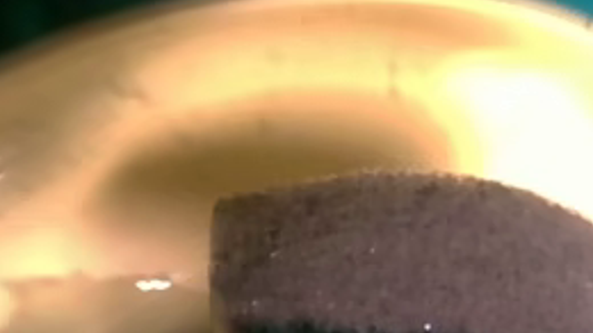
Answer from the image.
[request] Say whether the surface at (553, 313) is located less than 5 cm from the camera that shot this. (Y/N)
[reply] N
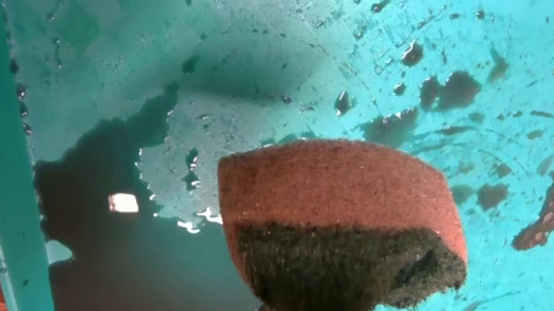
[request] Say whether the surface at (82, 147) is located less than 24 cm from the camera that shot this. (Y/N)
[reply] Y
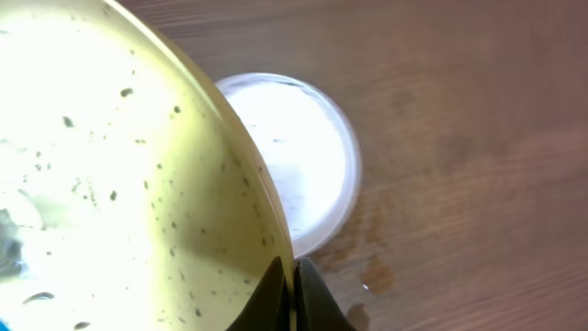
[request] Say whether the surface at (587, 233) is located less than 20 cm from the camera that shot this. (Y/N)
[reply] N
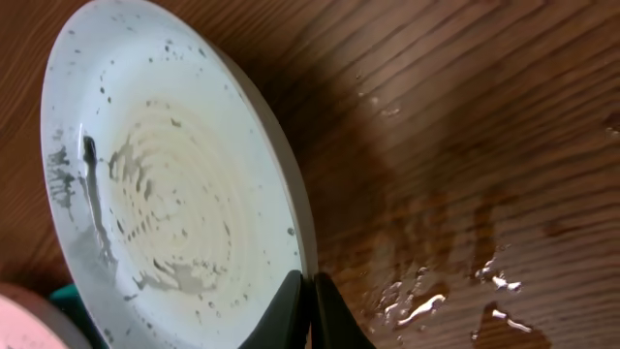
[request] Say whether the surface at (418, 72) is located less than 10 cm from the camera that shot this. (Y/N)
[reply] N
